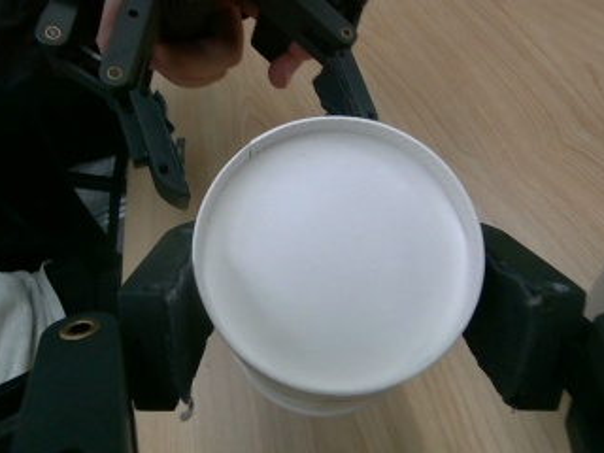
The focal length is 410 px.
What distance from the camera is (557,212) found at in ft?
0.72

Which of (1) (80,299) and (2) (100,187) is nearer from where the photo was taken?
(1) (80,299)

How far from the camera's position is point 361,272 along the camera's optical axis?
0.08 meters

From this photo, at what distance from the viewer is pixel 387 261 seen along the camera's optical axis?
0.256 ft

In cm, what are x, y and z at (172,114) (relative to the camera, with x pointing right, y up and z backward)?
(-12.8, 11.1, -40.4)

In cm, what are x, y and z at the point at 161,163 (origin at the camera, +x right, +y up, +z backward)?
(-4.8, 2.2, -14.0)

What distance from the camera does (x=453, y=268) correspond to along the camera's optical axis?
0.08 m

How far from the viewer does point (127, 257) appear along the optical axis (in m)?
0.31

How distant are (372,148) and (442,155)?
0.20 m

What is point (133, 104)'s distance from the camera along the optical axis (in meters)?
0.14

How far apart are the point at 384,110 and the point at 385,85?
0.03 metres

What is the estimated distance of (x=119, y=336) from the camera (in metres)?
0.07

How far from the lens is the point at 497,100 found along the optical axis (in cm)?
27.4

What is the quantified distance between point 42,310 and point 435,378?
0.935 ft

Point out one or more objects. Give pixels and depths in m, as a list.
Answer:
- cup (336, 255): 0.078 m

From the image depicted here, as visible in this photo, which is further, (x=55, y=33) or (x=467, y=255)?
(x=55, y=33)

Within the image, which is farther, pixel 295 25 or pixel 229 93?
pixel 229 93

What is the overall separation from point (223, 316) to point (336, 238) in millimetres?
26
